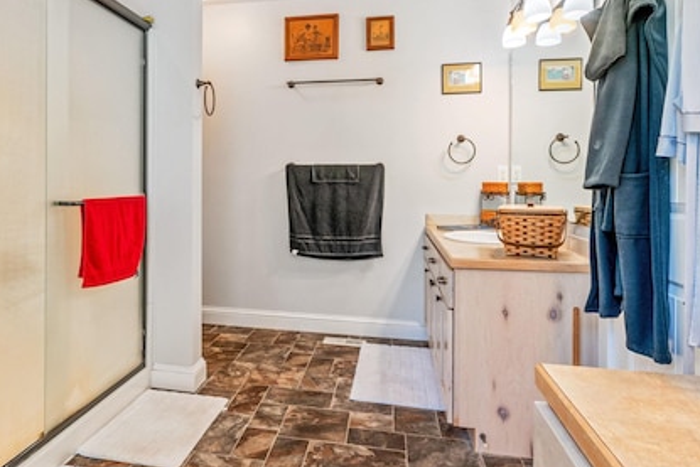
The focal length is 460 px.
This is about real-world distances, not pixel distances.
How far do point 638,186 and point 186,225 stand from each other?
1861 mm

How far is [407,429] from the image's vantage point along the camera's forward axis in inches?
85.2

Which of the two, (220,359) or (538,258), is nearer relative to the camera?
(538,258)

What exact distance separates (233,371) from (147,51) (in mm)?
1824

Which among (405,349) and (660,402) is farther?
(405,349)

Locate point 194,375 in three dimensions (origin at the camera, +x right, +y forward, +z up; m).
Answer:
(-0.81, 2.34, -0.73)

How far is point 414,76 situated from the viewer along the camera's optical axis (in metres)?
3.19

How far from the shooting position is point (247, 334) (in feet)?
10.7

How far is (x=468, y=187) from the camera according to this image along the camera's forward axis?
325 centimetres

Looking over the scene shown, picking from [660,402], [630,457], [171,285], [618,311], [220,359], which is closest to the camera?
[630,457]

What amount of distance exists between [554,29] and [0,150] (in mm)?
2418

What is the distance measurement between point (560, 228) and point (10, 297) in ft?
6.68

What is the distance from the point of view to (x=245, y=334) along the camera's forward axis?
3.26 metres

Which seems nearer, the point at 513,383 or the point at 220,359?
the point at 513,383

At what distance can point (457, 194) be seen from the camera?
3.26 metres

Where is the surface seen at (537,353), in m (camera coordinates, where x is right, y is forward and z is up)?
(0.69, 1.94, -0.45)

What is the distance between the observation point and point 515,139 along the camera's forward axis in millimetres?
3063

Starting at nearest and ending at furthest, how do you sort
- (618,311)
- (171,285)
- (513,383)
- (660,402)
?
(660,402)
(618,311)
(513,383)
(171,285)

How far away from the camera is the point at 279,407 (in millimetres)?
2251

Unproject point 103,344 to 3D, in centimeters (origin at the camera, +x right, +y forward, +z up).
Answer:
(-113, 199, -51)

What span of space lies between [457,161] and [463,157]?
4cm

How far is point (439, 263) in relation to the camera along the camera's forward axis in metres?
2.32

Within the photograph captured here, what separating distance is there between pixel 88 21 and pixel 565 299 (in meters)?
2.23
